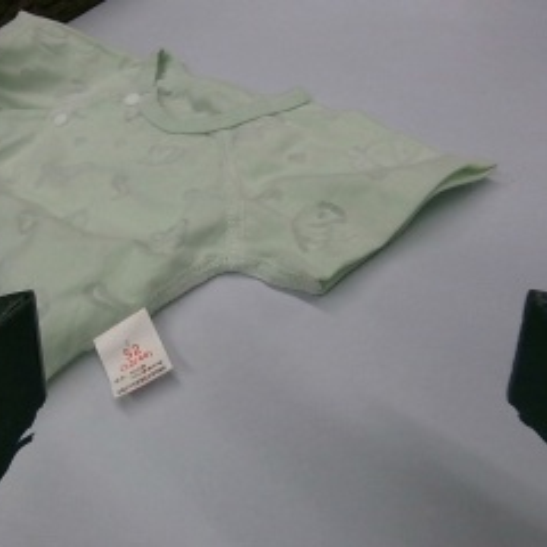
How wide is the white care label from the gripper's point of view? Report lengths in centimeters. I'd say 2.1 cm.
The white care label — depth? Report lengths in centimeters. 16.3 cm, roughly.
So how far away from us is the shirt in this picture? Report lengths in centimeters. Its depth is about 22.6 cm.
